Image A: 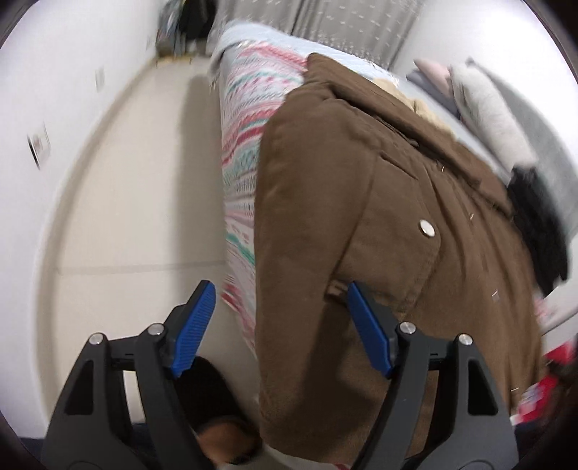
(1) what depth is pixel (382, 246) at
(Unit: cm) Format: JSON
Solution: {"answer_cm": 13.1}
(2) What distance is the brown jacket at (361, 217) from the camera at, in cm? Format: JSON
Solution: {"answer_cm": 13.7}
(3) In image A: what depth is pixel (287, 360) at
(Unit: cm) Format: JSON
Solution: {"answer_cm": 10.5}
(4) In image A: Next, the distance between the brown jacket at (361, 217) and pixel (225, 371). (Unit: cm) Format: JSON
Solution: {"answer_cm": 44.4}
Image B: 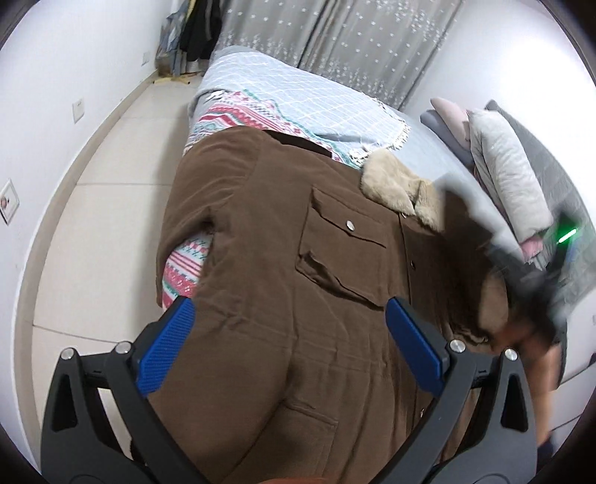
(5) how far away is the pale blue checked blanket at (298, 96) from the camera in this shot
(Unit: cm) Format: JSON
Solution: {"answer_cm": 59.9}
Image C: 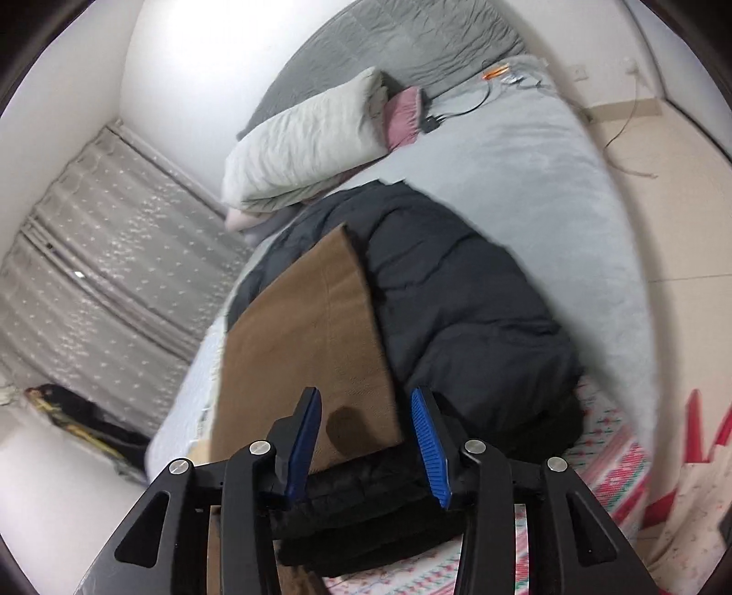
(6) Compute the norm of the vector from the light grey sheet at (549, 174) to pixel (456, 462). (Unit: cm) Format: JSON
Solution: {"answer_cm": 37.8}
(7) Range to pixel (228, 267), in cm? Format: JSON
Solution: {"answer_cm": 241.6}
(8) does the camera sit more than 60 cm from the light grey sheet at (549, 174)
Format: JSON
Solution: {"answer": false}
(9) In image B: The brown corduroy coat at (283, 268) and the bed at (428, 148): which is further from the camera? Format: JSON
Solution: {"answer": "bed"}
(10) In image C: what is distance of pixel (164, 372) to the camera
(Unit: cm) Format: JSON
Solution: {"answer_cm": 190.7}
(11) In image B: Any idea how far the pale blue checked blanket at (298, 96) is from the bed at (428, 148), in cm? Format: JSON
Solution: {"answer_cm": 65.4}
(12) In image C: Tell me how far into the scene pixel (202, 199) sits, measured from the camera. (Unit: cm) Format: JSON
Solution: {"answer_cm": 221.8}
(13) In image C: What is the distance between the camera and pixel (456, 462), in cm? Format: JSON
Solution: {"answer_cm": 7.1}
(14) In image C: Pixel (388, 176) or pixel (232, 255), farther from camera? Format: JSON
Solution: {"answer": "pixel (232, 255)"}
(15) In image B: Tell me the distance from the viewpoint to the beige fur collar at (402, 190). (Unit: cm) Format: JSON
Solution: {"answer_cm": 38.6}
